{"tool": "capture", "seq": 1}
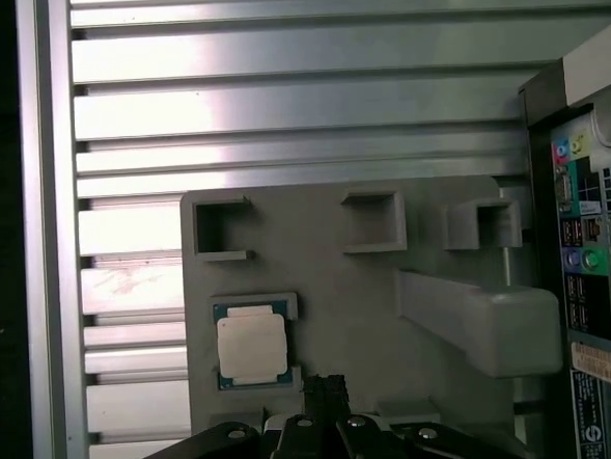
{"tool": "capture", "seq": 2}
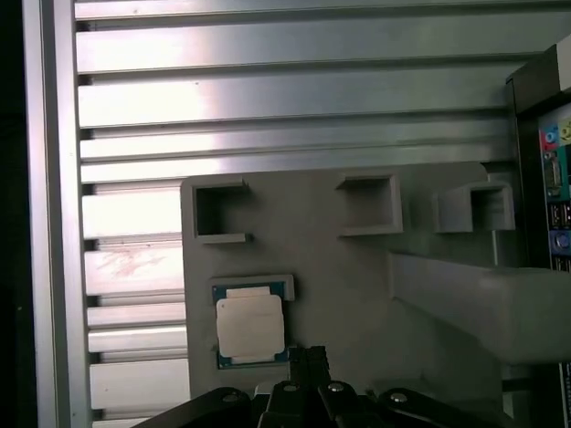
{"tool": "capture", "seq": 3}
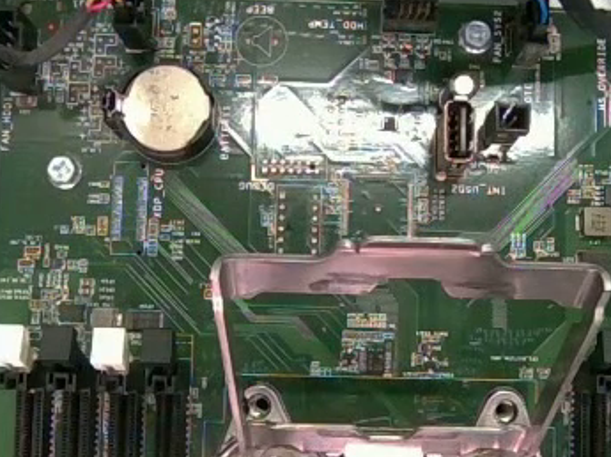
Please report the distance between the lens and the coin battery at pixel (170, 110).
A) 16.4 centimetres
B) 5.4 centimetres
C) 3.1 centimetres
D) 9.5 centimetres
A
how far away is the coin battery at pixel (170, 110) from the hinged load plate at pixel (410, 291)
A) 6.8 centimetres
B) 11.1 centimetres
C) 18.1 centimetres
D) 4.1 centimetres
A
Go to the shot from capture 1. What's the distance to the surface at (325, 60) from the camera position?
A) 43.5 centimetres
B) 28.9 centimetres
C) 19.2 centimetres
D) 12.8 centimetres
B
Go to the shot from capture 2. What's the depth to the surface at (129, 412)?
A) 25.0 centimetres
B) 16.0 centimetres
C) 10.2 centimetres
A
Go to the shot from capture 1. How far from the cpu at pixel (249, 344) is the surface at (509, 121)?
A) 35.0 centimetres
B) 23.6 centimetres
B
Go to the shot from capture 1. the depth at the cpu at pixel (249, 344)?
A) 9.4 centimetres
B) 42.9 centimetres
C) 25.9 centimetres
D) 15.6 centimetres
C
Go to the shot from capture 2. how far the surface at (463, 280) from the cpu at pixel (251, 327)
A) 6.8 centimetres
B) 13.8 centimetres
B
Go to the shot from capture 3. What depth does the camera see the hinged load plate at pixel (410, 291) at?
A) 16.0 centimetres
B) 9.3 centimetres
A
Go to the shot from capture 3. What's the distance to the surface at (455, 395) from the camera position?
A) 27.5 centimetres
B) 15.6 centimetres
B
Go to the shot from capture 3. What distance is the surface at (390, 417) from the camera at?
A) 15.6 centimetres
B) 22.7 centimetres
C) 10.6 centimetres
A
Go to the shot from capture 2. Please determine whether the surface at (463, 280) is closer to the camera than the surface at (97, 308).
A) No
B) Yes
B
